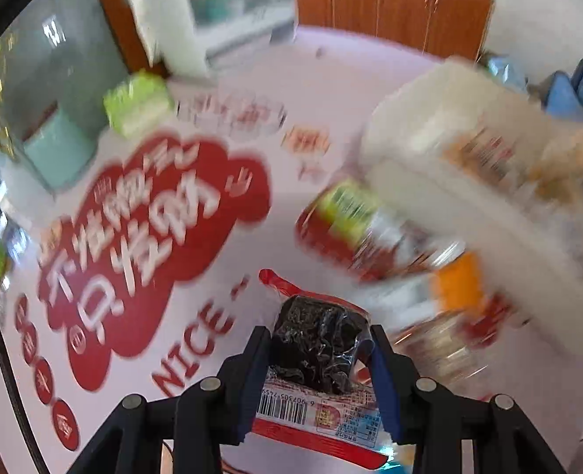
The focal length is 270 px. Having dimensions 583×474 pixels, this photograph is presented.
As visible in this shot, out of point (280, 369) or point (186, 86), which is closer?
point (280, 369)

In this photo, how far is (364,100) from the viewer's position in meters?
0.342

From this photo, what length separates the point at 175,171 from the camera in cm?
30.7

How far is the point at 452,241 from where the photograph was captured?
19.1cm

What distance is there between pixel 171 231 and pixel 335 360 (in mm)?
219

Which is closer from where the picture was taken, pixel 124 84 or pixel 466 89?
pixel 466 89

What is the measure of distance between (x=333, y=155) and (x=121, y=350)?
0.967ft

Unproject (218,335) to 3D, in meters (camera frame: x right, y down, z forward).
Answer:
(-0.060, 0.077, 0.202)

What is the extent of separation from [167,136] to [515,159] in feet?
1.559

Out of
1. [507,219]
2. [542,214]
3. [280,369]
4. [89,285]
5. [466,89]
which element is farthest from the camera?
[466,89]

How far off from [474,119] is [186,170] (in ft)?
1.282

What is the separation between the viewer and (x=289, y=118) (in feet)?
1.087

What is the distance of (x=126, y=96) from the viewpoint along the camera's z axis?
1.086 feet

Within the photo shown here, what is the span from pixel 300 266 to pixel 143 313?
0.153 meters

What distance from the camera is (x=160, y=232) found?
262mm

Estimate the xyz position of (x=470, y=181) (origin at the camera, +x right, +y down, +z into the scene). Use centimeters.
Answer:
(11.2, -3.9, 14.3)

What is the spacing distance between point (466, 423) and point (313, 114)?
353 millimetres

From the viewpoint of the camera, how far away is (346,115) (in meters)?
0.324

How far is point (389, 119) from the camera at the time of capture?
0.693ft

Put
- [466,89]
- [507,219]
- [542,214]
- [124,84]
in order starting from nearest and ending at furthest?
[507,219] → [542,214] → [466,89] → [124,84]

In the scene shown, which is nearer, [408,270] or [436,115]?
[408,270]

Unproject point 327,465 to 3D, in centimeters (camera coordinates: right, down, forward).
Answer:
(2.2, 16.2, 14.1)

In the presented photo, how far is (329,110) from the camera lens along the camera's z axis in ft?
1.092
